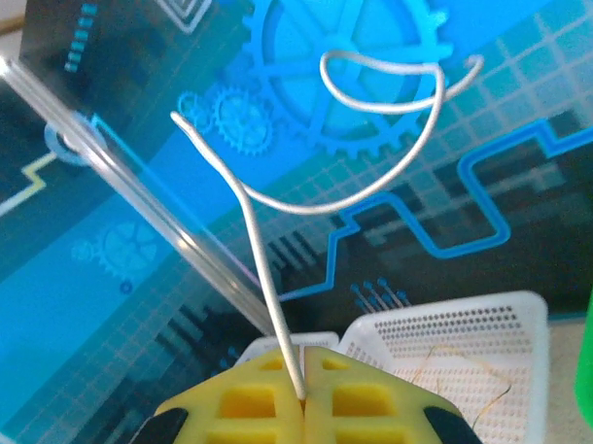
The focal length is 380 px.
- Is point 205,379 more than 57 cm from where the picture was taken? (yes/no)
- yes
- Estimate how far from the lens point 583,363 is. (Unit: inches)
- 16 in
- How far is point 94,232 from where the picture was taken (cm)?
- 84 cm
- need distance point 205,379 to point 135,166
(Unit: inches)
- 21 in
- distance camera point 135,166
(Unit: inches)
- 34 in
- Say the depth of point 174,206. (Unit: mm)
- 908 mm
